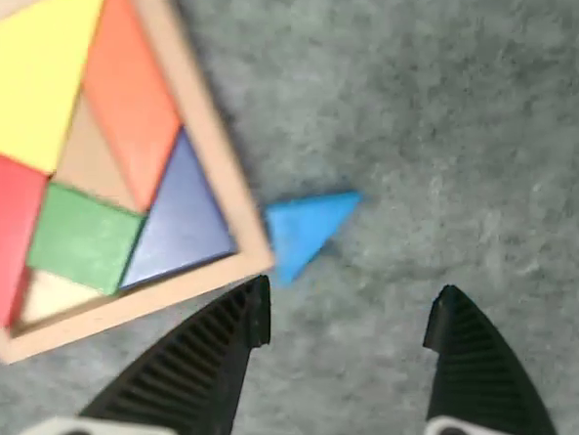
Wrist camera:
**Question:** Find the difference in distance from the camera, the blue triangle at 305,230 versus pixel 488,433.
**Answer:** 9.0 cm.

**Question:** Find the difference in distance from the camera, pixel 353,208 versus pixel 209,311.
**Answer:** 5.7 cm.

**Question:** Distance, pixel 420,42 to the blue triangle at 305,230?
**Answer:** 7.6 cm.

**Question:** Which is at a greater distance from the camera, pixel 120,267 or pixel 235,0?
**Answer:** Pixel 120,267.

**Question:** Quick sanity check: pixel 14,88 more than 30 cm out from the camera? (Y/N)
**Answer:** N.

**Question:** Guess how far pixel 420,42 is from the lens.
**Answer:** 15.0 cm.

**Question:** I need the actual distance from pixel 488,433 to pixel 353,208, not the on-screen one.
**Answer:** 10.2 cm.

